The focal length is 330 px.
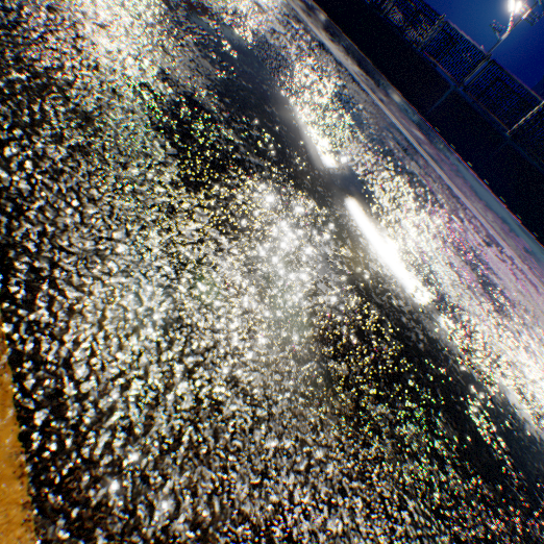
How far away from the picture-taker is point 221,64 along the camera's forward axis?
2.05m

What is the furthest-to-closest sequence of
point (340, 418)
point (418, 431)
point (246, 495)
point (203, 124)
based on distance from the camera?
point (203, 124) > point (418, 431) > point (340, 418) > point (246, 495)

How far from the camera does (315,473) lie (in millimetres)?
735

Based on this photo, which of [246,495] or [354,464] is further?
[354,464]

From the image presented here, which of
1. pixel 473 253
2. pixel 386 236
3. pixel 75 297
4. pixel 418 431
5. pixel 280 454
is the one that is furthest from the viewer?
pixel 473 253

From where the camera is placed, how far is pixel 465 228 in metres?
3.70

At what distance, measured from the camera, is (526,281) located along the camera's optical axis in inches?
160

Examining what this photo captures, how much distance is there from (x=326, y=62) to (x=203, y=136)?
4.83m

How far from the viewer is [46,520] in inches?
18.2

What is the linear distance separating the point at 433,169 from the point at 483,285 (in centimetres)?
315

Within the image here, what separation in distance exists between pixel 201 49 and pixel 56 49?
1.09 metres

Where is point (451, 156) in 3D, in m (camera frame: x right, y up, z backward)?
(5.20, 3.32, -9.39)

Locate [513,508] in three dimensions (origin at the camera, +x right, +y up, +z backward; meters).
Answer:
(0.81, -0.79, -1.08)

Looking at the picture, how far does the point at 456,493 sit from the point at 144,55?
6.63 ft

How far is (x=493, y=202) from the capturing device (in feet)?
28.0

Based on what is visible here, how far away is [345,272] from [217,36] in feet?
6.69

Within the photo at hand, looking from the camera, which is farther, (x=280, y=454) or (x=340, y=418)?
(x=340, y=418)

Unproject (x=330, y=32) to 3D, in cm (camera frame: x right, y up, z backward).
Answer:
(179, 719, -995)

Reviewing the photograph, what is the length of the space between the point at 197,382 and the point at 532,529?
1245mm

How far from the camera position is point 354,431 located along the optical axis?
0.88 m

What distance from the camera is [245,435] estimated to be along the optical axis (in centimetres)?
70

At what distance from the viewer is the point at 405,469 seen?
902mm

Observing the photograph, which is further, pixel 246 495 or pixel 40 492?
pixel 246 495
